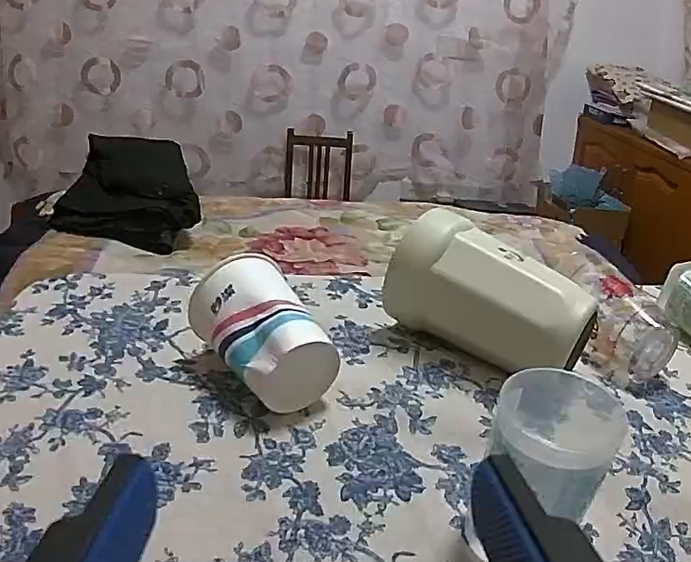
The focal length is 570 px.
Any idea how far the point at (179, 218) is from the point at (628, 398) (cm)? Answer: Roughly 102.3cm in a straight line.
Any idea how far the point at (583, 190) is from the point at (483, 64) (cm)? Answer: Roughly 62.5cm in a straight line.
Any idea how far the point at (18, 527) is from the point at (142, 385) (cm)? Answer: Roughly 13.2cm in a straight line.
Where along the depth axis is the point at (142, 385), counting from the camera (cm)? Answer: It's about 34.0cm away.
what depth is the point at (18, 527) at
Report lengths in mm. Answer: 223mm.
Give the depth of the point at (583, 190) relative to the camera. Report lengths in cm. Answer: 208.1cm from the camera.
